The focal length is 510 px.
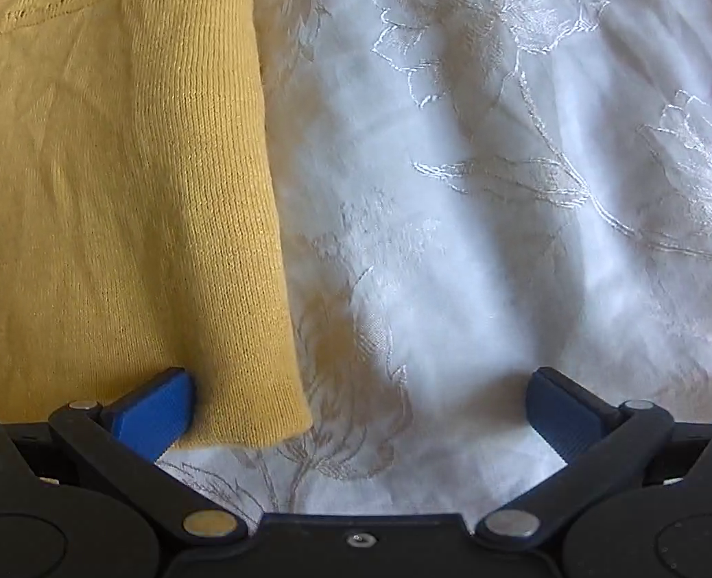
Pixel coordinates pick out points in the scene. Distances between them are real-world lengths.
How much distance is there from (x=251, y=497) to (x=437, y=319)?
73 millimetres

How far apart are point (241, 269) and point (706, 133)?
14.1 centimetres

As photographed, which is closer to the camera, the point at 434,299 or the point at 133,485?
the point at 133,485

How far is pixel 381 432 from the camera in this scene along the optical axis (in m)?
0.13

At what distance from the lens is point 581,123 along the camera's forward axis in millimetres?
132

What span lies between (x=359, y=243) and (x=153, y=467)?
0.08 m

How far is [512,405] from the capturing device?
5.04 inches

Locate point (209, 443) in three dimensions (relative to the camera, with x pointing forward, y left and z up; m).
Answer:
(0.133, 0.041, -0.043)

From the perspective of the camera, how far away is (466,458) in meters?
0.13

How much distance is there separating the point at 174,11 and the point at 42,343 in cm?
11.9

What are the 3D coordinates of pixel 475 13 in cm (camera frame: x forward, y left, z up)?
(14.2, -3.7, 8.7)

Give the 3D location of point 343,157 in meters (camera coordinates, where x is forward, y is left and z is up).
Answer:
(0.140, 0.003, 0.037)

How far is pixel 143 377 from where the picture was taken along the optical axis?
138 millimetres

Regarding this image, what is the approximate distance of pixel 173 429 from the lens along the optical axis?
0.377 ft

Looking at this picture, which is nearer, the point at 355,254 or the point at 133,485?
the point at 133,485

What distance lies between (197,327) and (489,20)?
0.13 m

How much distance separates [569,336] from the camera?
0.13 m

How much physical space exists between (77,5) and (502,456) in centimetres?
22.8

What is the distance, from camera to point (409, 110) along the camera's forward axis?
0.463 feet

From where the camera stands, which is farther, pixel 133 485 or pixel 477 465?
pixel 477 465

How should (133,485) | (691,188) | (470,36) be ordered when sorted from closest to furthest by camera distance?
(133,485) < (691,188) < (470,36)

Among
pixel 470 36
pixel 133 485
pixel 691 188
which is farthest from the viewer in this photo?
pixel 470 36

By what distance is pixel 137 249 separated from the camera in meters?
0.14
